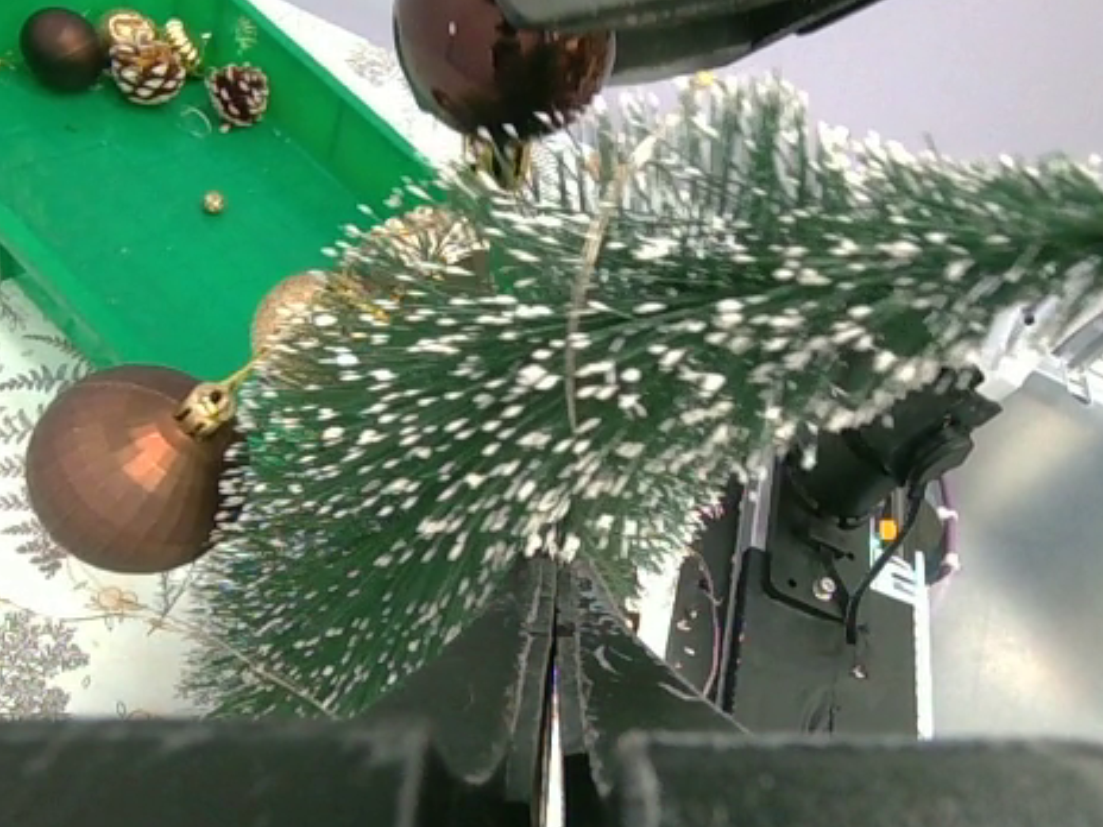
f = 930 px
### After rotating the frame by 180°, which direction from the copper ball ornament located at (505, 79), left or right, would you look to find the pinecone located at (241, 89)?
Right.

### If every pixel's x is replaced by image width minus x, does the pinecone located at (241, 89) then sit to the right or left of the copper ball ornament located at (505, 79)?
Right.

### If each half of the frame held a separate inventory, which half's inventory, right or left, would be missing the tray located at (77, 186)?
Right.

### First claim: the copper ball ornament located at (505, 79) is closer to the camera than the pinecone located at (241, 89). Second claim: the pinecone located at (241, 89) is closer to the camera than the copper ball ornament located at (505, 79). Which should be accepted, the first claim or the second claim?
The first claim.

